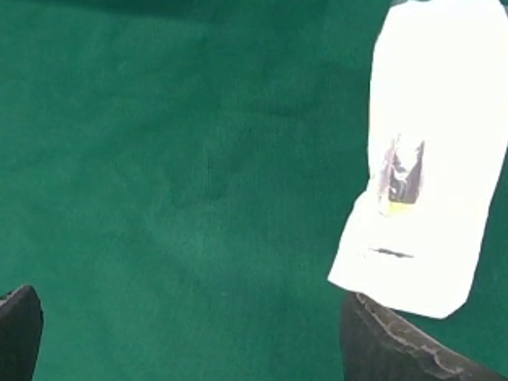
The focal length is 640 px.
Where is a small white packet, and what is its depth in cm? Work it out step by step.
Position in the image: (447, 55)
Endpoints: (369, 138), (501, 165)
Size in pixels = sqrt((501 - 369)^2 + (165 - 138)^2) = 135 px
Real size ≈ 4.8 cm
Depth = focal length * real size / size in pixels = 640 * 4.8 / 135 = 22.8 cm
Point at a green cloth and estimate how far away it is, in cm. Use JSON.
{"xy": [137, 153], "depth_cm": 28.7}
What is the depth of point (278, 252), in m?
0.27
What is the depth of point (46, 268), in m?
0.31
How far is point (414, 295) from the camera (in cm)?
23.9
